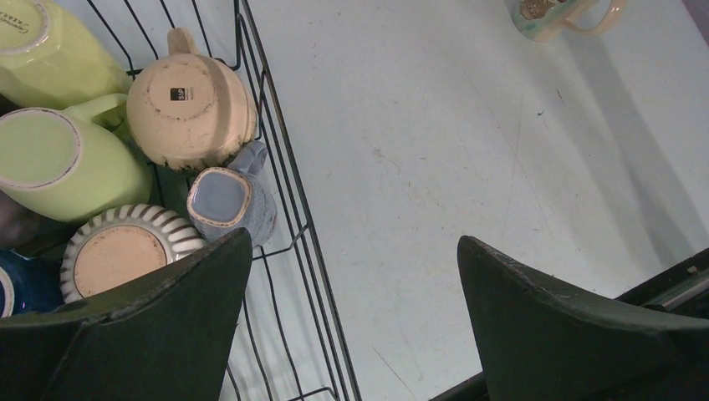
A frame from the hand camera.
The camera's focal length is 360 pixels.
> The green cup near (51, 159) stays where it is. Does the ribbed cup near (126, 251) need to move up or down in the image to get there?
Up.
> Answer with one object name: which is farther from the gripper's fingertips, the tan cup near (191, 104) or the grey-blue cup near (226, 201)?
The tan cup.
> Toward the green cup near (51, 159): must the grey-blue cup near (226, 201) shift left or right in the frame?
Left.
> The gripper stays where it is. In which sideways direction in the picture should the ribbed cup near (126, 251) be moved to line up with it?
Right.
